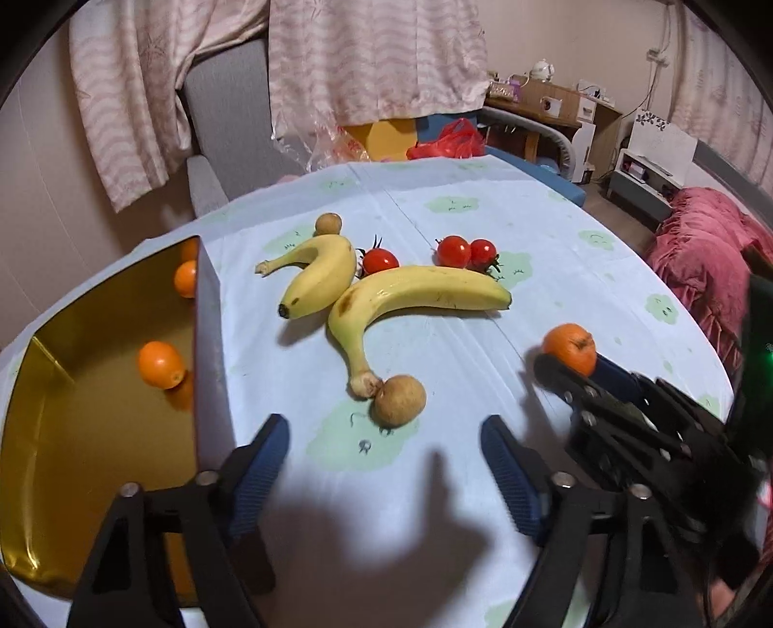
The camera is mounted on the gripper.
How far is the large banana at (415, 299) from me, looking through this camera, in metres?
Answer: 0.205
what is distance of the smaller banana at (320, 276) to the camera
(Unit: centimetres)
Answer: 18.3
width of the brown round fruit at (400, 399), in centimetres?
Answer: 3.3
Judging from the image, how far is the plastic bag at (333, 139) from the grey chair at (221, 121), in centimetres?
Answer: 41.6
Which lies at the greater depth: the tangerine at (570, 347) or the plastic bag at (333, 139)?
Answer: plastic bag
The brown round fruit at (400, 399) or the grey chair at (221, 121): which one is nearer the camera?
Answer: brown round fruit
